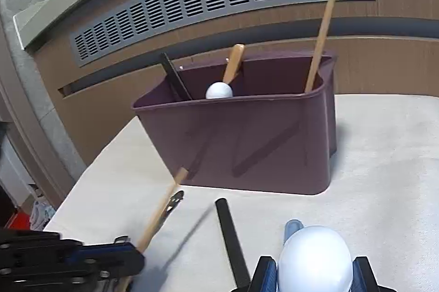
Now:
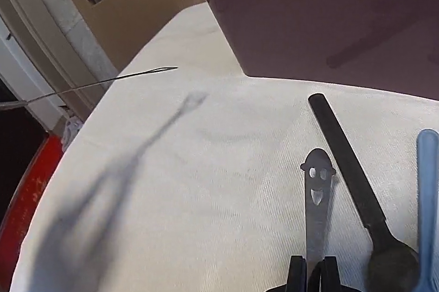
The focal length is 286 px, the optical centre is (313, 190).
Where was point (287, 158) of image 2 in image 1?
[195, 251]
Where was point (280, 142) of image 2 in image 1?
[194, 235]
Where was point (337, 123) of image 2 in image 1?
[232, 221]
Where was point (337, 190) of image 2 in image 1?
[227, 268]
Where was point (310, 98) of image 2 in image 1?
[216, 202]
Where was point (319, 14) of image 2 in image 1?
[214, 142]
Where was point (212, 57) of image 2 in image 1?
[154, 166]
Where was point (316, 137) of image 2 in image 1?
[217, 233]
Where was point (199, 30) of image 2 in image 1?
[147, 139]
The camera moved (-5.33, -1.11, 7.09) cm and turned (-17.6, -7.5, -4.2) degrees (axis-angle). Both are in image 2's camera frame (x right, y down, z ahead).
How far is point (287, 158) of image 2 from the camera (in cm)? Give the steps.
In image 1: (195, 251)
Lens distortion: too large to triangulate
Estimated depth ~ 17.5 cm
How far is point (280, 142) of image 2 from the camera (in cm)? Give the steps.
In image 1: (194, 235)
Lens distortion: too large to triangulate
Estimated depth ~ 18.2 cm
